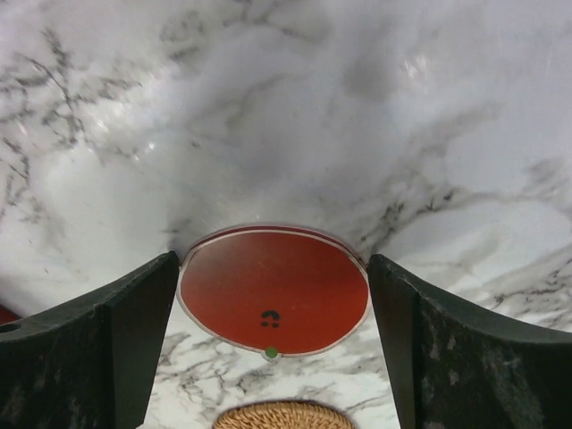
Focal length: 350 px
the smaller reddish coaster at (273, 290)–the point at (277, 125) distance = 7.6 cm
the point at (281, 267)–the point at (153, 367) distance = 6.2 cm
the point at (1, 123)–the point at (542, 52) distance = 17.7 cm
the point at (128, 320)–the point at (295, 214) distance = 6.9 cm
distant one of the point at (277, 125), the point at (281, 267) = the point at (281, 267)
